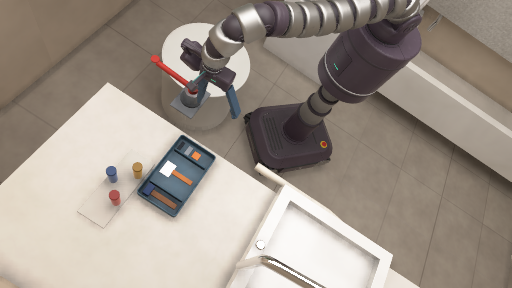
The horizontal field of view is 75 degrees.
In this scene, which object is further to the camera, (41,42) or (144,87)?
(144,87)

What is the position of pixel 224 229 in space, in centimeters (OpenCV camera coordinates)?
(-10.0, 27.1, 106.6)

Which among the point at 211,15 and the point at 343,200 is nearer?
the point at 343,200

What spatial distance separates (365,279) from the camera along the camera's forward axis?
110.7 centimetres

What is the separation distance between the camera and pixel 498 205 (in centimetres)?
267.0

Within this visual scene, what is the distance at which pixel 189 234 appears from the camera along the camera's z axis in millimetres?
1029

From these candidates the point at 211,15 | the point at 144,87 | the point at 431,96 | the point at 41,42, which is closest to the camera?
the point at 41,42

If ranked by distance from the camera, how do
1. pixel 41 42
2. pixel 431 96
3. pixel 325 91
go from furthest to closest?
pixel 431 96, pixel 41 42, pixel 325 91

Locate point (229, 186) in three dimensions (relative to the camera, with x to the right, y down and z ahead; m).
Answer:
(-0.089, 0.142, 1.126)

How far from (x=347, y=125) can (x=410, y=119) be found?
0.618 meters

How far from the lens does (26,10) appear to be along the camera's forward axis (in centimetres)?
161.5

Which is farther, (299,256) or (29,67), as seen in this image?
(29,67)

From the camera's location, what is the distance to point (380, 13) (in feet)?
3.416

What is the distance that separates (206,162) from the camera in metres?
1.132

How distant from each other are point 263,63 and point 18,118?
1.596 m

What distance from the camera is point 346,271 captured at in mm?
1099

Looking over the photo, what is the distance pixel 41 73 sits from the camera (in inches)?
78.14

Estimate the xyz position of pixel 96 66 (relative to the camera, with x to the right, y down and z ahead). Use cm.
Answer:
(-100.8, -49.0, 212.6)

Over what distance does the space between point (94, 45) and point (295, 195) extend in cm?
177.9

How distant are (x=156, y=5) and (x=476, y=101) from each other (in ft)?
8.609

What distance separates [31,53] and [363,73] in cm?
171.9

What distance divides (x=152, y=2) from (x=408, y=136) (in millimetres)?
2203

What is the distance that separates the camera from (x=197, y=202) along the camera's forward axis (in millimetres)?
1074
